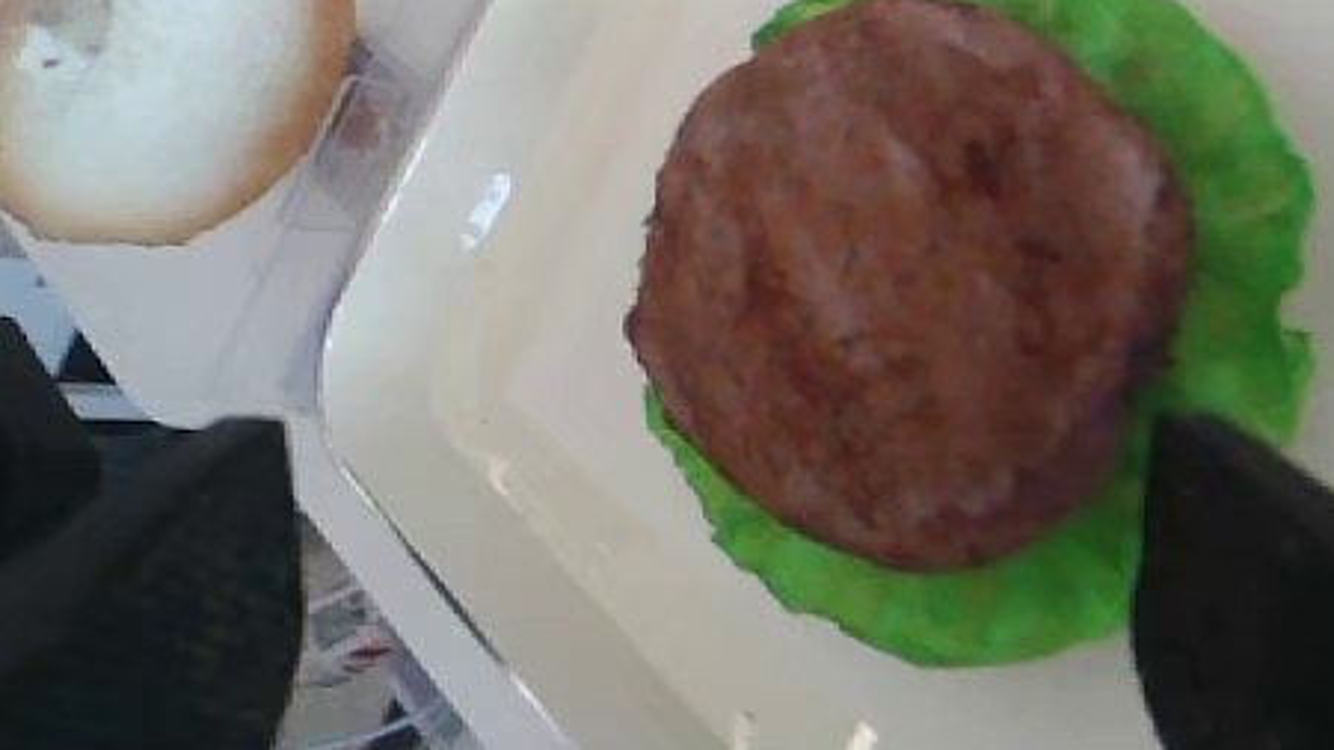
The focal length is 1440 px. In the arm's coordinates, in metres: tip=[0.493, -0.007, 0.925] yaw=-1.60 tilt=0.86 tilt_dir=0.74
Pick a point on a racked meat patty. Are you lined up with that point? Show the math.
Racked meat patty: at (893, 294)
Where the gripper would land if it went straight down: (1252, 508)
Offset right in the picture ≈ -0.036 m
Offset up in the picture ≈ 0.031 m
Picture right, in the arm's axes = (cos(yaw), sin(yaw)) = (cos(-1.60), sin(-1.60)) = (-0.029, -1.000)
Picture up, in the arm's axes = (-sin(yaw), cos(yaw)) = (1.000, -0.029)
Move = offset right * picture right + offset up * picture up = -0.036 * (-0.029, -1.000) + 0.031 * (1.000, -0.029) = (0.032, 0.035) m
New position = tip + move = (0.493, -0.007) + (0.032, 0.035) = (0.525, 0.028) m
Length of the move = sqrt(0.032^2 + 0.035^2) = 0.047 m
Lined up (within 0.02 m)? 0.047 >= 0.02, so no
